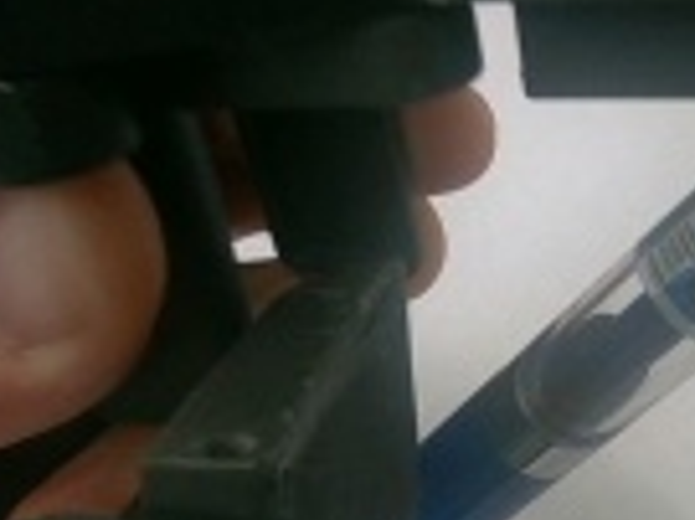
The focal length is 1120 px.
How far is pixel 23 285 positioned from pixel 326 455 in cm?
2.4

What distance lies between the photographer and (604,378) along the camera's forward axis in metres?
0.086

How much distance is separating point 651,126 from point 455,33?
20.7 centimetres

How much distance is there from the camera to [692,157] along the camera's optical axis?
0.245 m

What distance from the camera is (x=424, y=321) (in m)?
0.267

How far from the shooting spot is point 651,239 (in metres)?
0.077

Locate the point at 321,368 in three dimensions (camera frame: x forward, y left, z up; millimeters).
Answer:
(91, 2, -9)

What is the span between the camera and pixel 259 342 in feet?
0.314

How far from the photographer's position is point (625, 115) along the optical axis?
270 mm

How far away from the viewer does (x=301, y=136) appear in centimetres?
9.9

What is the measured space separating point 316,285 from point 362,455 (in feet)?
0.050

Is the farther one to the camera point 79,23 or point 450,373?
point 450,373

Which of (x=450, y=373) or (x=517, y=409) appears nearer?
(x=517, y=409)

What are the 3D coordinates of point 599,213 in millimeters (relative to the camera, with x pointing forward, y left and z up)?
(252, -57, 11)

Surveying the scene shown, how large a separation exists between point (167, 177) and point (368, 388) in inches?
0.90

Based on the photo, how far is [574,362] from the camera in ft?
0.291

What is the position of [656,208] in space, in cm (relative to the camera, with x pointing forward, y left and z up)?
(24.1, -6.7, 1.2)

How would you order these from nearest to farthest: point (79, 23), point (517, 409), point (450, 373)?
1. point (79, 23)
2. point (517, 409)
3. point (450, 373)

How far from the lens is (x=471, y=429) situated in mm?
103

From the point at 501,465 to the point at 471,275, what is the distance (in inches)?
6.61

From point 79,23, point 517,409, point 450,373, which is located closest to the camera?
point 79,23
